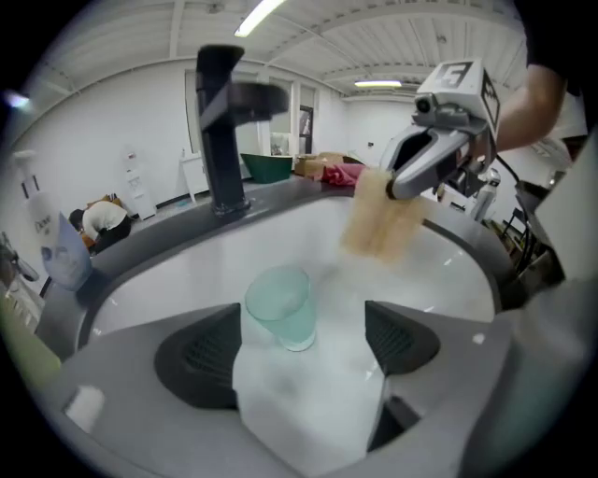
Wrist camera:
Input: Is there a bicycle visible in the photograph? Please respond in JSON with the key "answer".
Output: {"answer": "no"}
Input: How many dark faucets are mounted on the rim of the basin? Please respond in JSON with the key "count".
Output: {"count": 1}
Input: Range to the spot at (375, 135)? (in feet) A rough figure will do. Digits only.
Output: 12
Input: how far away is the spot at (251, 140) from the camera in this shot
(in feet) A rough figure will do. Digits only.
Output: 9
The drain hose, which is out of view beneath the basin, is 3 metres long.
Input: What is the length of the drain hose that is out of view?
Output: The drain hose is 3 metres long.
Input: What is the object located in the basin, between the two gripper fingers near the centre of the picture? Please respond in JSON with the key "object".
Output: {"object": "translucent pale teal cup"}
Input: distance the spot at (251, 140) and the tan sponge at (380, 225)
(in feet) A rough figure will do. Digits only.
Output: 12
